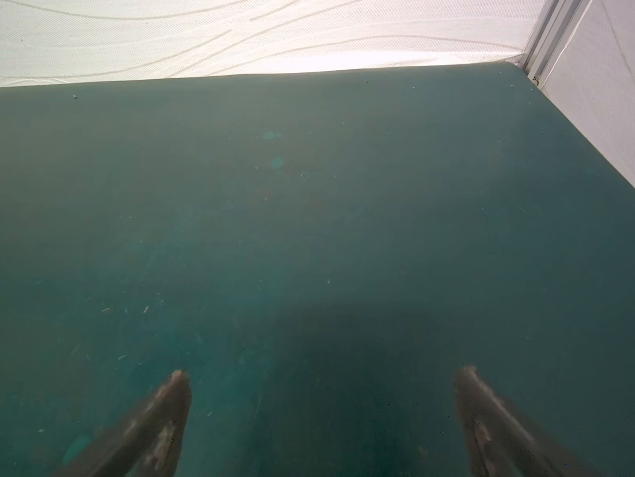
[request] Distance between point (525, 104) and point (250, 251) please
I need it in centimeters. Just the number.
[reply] 36.0
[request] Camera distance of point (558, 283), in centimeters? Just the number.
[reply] 18.7
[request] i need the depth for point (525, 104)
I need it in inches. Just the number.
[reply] 12.6
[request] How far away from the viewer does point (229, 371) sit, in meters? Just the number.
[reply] 0.161
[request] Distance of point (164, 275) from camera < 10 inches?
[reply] Yes
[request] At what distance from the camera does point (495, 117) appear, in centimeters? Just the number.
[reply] 30.4
